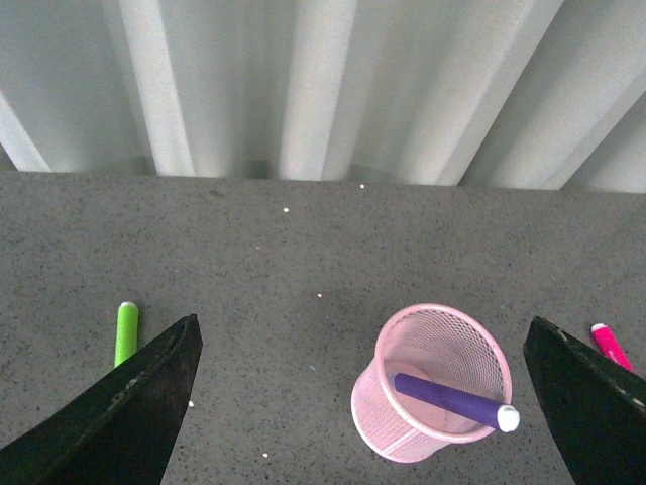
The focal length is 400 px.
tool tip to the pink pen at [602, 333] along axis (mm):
231
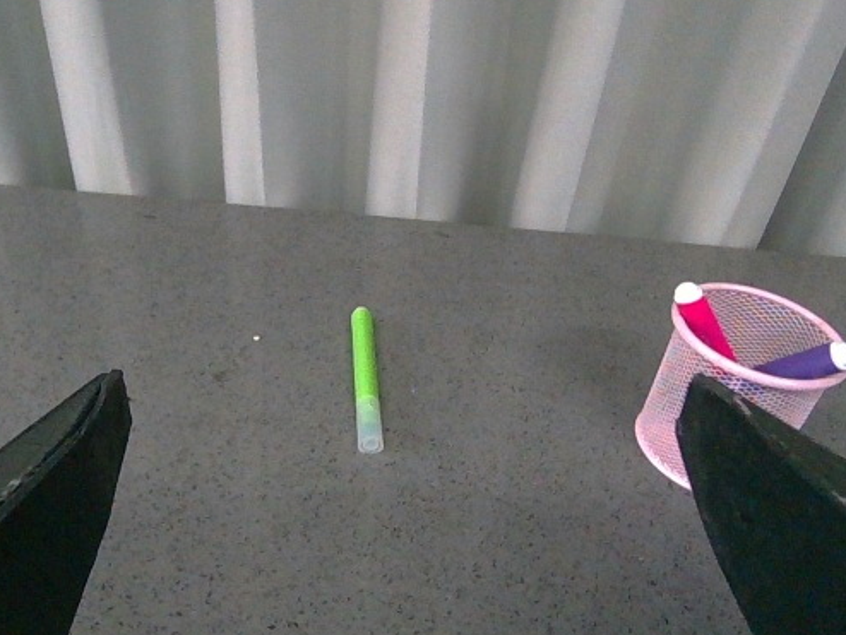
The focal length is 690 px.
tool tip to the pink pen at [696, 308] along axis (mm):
250
